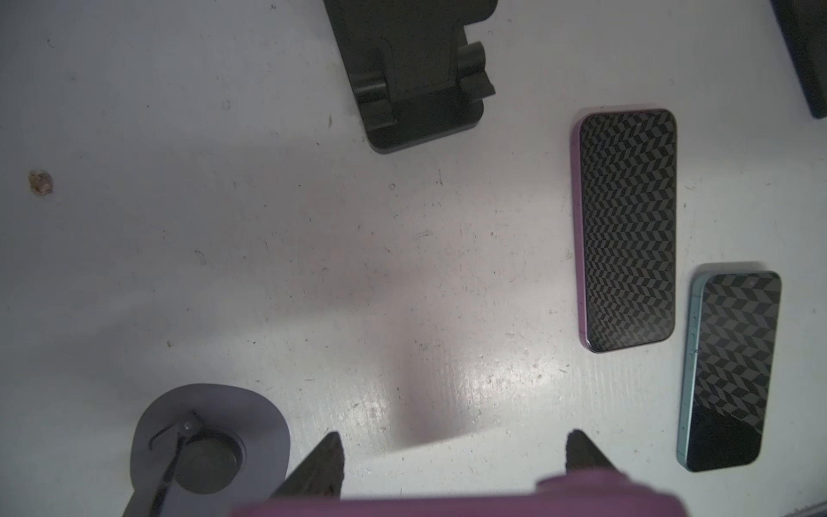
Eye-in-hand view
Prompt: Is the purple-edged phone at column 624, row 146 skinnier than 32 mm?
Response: no

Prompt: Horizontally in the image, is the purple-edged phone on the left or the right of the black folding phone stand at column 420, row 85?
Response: right

